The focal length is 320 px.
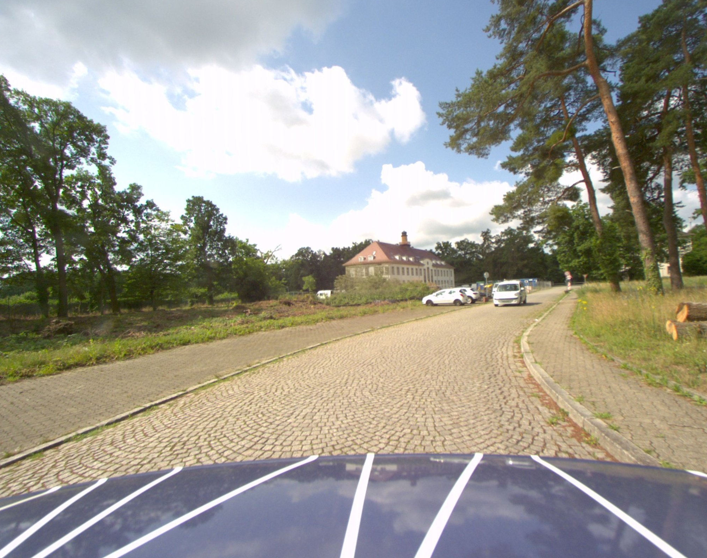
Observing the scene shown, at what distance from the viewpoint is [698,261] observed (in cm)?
6981

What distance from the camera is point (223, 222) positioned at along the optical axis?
227 ft

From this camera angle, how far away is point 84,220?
41278 millimetres

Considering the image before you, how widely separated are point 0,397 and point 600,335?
43.3ft

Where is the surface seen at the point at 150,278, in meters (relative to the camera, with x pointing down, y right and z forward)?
(0.06, -28.86, 47.75)

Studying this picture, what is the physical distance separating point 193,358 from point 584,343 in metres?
10.6

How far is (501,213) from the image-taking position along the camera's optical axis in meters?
25.8

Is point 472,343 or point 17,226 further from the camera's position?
point 17,226

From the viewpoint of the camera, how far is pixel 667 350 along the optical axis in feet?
18.1

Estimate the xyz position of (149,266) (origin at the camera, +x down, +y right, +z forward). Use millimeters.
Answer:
(-1614, -28102, 46403)

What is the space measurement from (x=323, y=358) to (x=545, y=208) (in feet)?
85.7

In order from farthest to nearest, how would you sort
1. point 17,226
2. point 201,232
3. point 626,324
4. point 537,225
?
point 201,232 > point 17,226 > point 537,225 > point 626,324

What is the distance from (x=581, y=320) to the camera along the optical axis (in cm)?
1056

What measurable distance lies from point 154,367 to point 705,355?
38.5ft

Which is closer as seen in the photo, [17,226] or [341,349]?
[341,349]

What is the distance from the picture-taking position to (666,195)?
78.9 feet

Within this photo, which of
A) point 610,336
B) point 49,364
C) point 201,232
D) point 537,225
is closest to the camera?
point 610,336

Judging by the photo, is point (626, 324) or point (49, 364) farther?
point (49, 364)

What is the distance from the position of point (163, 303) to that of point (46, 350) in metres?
52.0

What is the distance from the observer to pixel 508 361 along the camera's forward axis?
6917 mm

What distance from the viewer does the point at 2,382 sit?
24.7ft

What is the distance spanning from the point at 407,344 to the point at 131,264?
47.8 m

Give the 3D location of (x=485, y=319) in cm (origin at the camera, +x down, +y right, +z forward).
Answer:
(201, 650, 1522)
